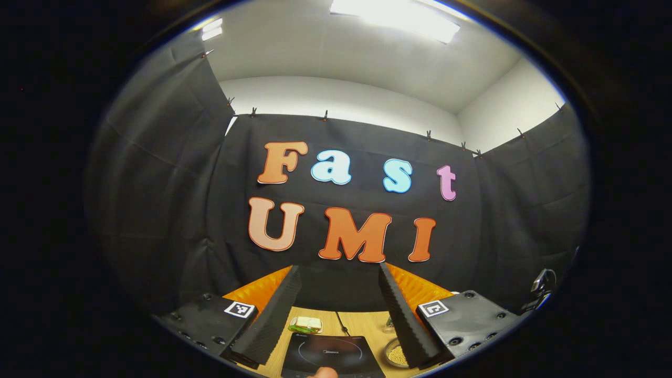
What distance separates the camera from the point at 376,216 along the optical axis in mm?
832

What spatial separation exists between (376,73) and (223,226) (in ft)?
11.324

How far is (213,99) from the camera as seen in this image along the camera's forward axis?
0.763 metres

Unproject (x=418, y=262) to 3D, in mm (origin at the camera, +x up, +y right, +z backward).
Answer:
(-452, 464, -774)

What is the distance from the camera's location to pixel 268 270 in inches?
29.51

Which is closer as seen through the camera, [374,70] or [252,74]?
[374,70]

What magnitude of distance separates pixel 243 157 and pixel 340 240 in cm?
83.6

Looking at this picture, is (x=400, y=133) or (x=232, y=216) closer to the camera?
(x=232, y=216)

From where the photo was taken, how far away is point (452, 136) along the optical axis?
8.129 feet

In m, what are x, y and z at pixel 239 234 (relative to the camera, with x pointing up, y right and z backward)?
(-0.271, -0.525, -0.781)

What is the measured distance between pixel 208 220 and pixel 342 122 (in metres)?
1.162

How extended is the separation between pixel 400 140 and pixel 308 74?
307.2 cm

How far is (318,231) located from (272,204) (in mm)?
294

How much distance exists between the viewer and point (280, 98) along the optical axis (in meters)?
2.525

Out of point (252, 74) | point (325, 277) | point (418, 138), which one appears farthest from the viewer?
point (252, 74)

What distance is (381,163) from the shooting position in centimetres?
99.4

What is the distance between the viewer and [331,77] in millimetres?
2730

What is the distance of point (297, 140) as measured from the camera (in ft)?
3.449

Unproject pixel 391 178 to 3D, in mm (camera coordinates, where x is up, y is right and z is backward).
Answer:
(80, 333, -947)

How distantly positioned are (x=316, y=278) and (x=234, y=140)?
1129 millimetres

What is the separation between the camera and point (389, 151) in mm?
1045

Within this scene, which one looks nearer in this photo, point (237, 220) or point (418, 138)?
point (237, 220)

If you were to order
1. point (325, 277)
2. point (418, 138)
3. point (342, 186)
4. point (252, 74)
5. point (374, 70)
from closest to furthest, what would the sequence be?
point (325, 277) < point (342, 186) < point (418, 138) < point (374, 70) < point (252, 74)
